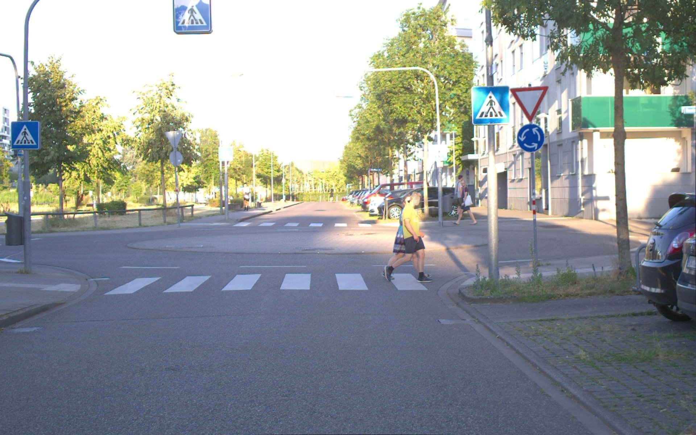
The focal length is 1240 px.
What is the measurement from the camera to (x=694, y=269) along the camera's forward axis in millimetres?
11257

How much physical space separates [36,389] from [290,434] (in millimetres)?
3135

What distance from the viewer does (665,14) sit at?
19.2 metres

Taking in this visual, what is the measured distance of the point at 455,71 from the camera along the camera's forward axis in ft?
172

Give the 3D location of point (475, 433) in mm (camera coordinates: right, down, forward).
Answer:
(858, 1440, 8193)

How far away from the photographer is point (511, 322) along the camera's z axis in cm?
1527

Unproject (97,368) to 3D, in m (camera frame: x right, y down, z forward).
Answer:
(-2.31, 1.44, 11.56)

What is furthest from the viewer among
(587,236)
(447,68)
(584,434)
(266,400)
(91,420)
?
(447,68)

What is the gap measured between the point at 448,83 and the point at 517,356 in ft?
136

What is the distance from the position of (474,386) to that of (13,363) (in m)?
4.64

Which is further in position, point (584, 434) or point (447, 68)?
point (447, 68)

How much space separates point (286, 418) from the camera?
870cm

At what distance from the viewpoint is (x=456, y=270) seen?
26.1m

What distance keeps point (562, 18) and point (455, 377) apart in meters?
8.31

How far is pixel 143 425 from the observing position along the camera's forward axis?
851cm

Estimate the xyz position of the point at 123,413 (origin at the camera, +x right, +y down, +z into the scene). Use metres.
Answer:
(-1.60, 1.43, 8.94)

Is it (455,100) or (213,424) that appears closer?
(213,424)

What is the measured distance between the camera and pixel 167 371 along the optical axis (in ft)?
36.9

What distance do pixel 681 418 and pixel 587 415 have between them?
0.71 m

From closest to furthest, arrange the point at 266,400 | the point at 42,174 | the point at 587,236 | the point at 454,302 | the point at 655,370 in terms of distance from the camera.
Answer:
the point at 266,400 < the point at 655,370 < the point at 454,302 < the point at 587,236 < the point at 42,174

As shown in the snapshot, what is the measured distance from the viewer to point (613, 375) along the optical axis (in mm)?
10609

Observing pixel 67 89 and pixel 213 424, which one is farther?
pixel 67 89

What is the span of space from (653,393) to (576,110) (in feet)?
147
